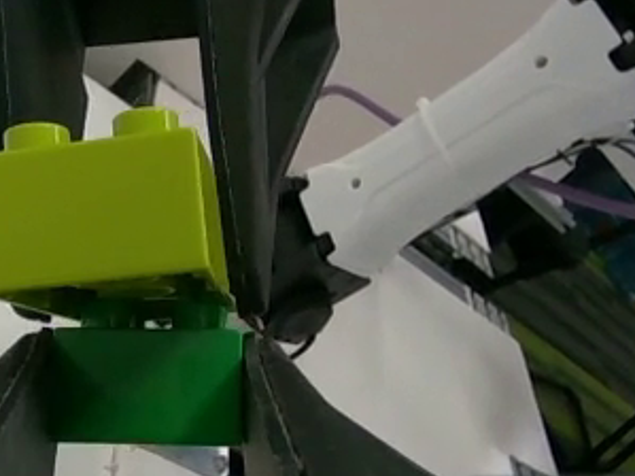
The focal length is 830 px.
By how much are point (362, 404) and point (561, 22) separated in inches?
16.29

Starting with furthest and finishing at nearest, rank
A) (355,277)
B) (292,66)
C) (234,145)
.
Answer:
(355,277), (292,66), (234,145)

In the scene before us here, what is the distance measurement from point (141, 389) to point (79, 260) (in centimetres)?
3.5

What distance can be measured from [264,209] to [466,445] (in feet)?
2.565

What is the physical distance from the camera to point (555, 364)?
3.683m

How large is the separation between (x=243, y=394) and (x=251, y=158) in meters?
0.038

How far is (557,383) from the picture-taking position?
3574mm

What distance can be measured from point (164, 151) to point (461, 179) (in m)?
0.389

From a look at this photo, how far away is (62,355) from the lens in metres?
0.132

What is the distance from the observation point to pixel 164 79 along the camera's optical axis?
31.83 inches

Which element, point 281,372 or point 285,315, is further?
point 285,315

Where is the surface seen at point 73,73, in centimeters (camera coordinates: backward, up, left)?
(-17.2, 3.5, 5.2)

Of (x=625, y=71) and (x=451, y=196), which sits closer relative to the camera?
(x=625, y=71)

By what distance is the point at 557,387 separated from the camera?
3.543 m

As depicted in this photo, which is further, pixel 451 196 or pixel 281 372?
pixel 451 196

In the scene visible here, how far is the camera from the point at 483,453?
2.936 feet

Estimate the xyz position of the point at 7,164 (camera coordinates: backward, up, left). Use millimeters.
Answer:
(-107, 10, 42)

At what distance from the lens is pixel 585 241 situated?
6.002ft

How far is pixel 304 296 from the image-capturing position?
1.731ft

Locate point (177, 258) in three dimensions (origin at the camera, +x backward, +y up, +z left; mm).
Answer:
(-105, -3, 18)

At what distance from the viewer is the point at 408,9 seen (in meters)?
0.793

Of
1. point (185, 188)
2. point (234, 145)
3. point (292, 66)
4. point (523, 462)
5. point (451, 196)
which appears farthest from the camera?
point (523, 462)
